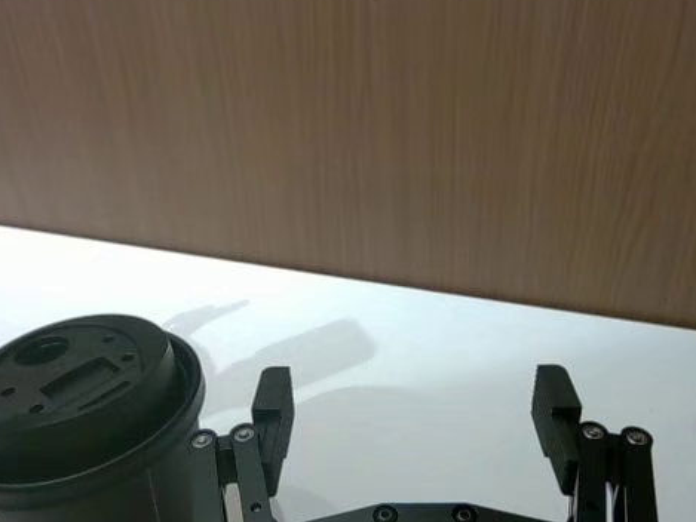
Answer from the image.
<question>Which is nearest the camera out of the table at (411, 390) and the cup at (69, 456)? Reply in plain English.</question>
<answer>Looks like the cup.</answer>
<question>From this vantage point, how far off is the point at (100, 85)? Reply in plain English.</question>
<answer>About 0.488 m.</answer>
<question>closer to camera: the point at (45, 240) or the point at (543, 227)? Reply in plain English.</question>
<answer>Looks like the point at (543, 227).</answer>
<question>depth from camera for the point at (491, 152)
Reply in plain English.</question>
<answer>About 0.395 m from the camera.</answer>
